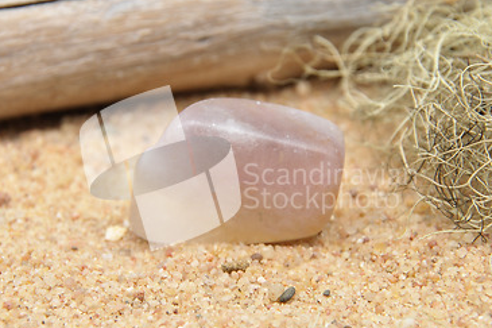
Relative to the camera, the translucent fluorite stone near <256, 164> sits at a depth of ten centimetres.
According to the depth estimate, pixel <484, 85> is eleven centimetres from the camera.
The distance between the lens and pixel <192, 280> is ten centimetres.
